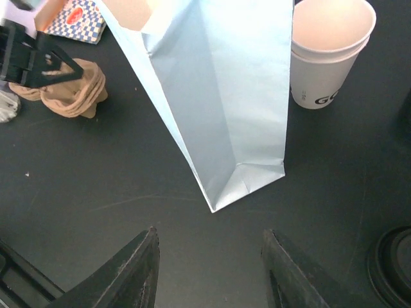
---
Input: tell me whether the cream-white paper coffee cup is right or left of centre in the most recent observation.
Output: Right.
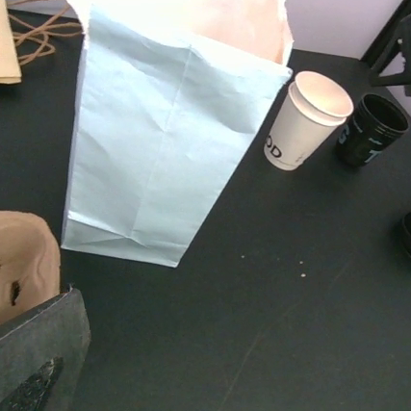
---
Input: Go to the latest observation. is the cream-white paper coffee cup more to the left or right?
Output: Right.
